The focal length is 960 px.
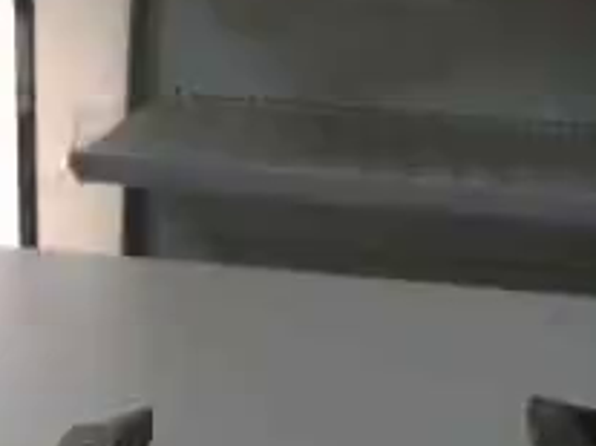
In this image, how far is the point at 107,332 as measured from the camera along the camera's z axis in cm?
52.1

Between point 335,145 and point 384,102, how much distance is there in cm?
27.1

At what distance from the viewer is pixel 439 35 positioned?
147.6 cm

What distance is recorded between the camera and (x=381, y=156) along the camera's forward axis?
1237 millimetres

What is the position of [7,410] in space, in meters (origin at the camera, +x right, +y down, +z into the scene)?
(-0.130, 0.084, 0.431)

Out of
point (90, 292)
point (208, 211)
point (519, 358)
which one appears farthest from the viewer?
point (208, 211)

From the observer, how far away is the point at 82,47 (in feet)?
5.62

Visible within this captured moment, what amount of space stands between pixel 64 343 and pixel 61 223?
1314 mm

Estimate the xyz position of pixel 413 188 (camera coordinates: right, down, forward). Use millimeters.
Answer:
(137, -41, 1128)

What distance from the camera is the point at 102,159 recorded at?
117.9cm

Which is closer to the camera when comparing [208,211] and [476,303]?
[476,303]

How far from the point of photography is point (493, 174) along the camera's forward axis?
1189 mm

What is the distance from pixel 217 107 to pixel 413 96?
1.015ft

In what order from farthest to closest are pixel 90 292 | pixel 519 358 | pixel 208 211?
pixel 208 211, pixel 90 292, pixel 519 358

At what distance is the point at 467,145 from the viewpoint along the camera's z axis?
4.321ft

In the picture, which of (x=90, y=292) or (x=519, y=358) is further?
(x=90, y=292)

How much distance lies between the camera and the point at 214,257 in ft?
5.24

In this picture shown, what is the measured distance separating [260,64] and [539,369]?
1091 mm

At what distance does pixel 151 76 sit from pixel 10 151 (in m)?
0.44

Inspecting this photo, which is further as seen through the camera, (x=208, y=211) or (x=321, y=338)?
(x=208, y=211)

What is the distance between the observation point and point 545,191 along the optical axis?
1129mm

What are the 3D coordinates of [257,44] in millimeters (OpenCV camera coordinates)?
(-63, -282, 1519)

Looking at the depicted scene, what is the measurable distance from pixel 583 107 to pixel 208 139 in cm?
60.2
